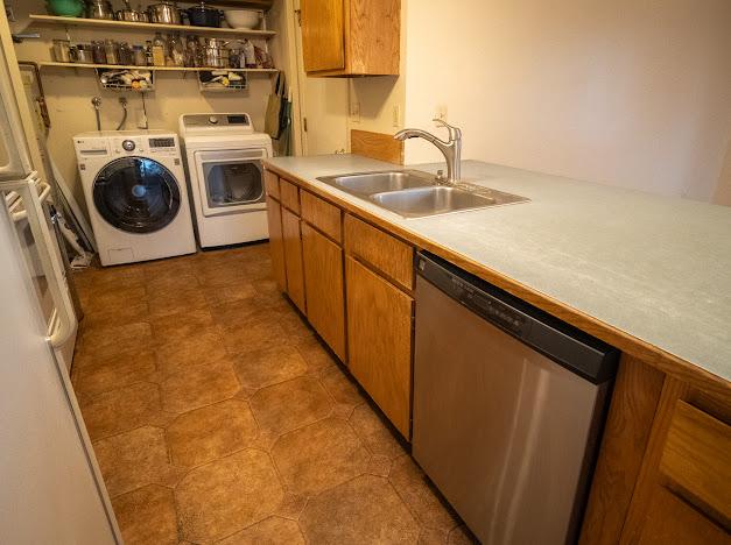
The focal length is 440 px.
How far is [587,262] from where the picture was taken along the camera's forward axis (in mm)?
971

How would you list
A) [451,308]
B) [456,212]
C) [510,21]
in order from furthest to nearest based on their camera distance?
[510,21] → [456,212] → [451,308]

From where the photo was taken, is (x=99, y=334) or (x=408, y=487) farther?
(x=99, y=334)

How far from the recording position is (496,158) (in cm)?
262

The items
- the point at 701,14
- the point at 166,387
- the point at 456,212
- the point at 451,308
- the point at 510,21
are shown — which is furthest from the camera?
the point at 701,14

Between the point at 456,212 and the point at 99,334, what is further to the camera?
the point at 99,334

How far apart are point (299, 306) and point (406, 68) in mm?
1373

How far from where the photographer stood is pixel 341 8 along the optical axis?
2.01 m

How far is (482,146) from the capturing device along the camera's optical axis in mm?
2533

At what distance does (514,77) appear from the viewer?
2.49 m

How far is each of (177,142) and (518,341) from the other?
3105mm

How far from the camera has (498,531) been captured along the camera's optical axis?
1.08m

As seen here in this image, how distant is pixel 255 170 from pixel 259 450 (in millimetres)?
2511

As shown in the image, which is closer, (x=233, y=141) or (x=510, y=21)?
(x=510, y=21)

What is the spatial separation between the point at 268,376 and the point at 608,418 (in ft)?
5.06

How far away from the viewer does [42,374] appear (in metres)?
0.81

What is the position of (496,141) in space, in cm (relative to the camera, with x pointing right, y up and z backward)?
(77, 77, -258)

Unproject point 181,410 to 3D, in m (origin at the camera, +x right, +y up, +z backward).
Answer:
(-0.77, -0.58, -1.83)

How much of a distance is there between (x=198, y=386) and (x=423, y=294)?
1264 mm

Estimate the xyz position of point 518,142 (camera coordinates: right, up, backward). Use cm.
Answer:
(93, 79, -266)

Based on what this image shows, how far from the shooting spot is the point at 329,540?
50.7 inches

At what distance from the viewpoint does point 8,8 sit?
3.01 metres

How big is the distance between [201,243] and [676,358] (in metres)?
3.48
